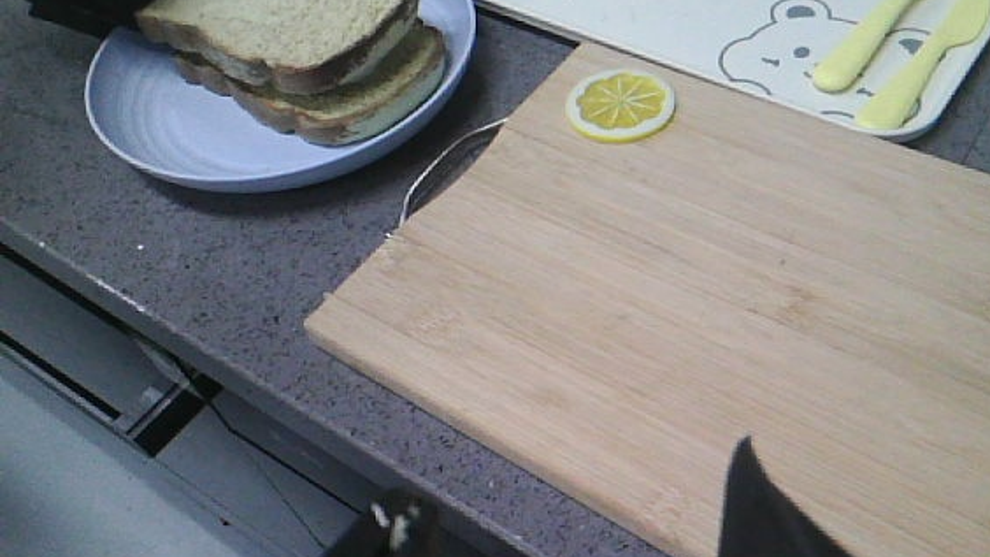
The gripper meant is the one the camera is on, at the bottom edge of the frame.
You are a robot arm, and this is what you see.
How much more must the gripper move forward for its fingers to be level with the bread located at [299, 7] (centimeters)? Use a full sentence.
The approach-axis offset between the TCP and the bread located at [299, 7] is 40.6 centimeters.
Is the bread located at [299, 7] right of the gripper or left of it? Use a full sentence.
Relative to my fingers, the bread located at [299, 7] is on my left.
